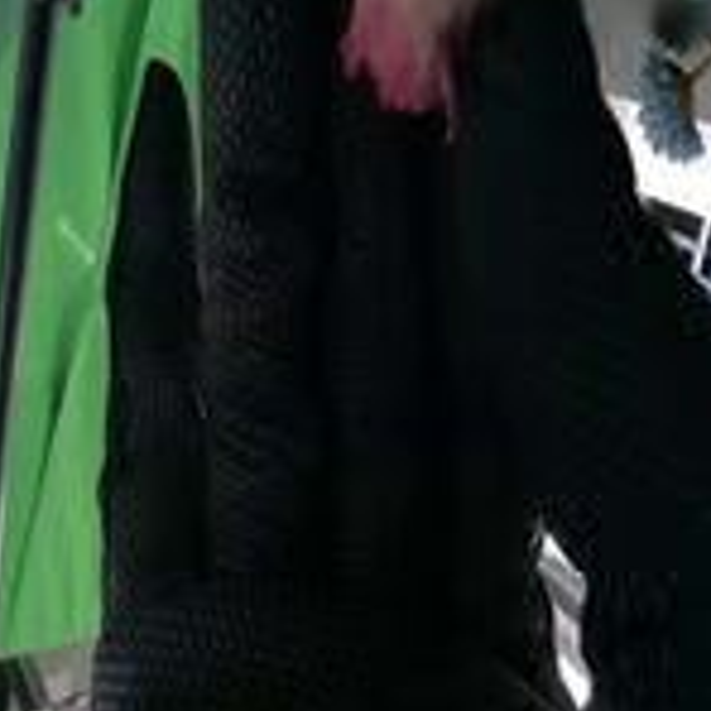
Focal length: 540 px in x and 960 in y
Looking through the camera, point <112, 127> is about 1126 millimeters away.
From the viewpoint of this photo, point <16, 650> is 1239 millimeters away.
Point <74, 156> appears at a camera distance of 1074 millimeters.
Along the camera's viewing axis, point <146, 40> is 1127 millimeters out.
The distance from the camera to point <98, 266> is 1185 millimeters.
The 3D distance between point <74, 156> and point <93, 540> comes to 587 millimeters.
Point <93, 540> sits 1354 millimeters from the camera.
